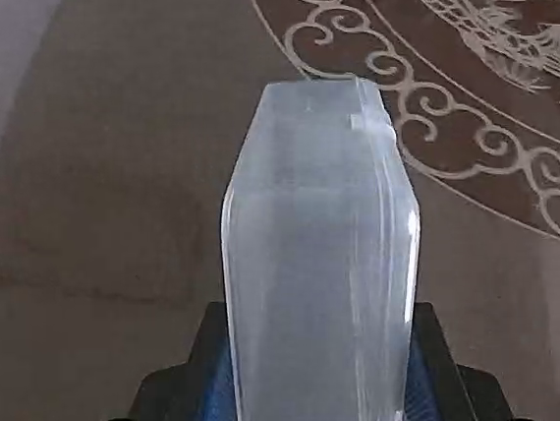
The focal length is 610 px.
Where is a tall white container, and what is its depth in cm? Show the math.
Pixel: (319, 228)
Opposite edges: (223, 257), (415, 270)
Apparent size = sqrt((415 - 223)^2 + (270 - 257)^2) = 192 px
Physical size ≈ 3.3 cm
Depth = focal length * physical size / apparent size = 610 * 3.3 / 192 = 10.5 cm
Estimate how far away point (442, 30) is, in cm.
27.4
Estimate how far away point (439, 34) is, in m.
0.272
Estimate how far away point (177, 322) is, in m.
0.175
